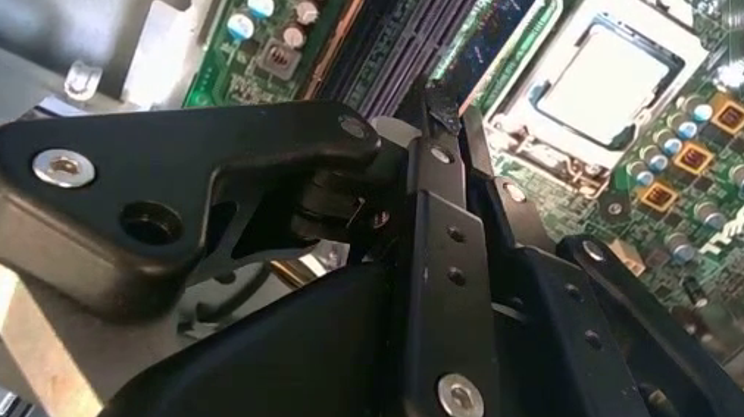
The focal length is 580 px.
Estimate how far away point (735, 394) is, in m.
0.089
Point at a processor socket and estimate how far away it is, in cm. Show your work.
Location: (591, 85)
Endpoints: (528, 164), (657, 9)
Apparent span = √((657 − 528)² + (164 − 9)²) = 202 px
Actual span ≈ 6.6 cm
Distance from the camera = focal length × actual span / apparent span = 580 × 6.6 / 202 = 19.0 cm
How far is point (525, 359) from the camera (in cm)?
8.3
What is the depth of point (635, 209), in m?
0.219
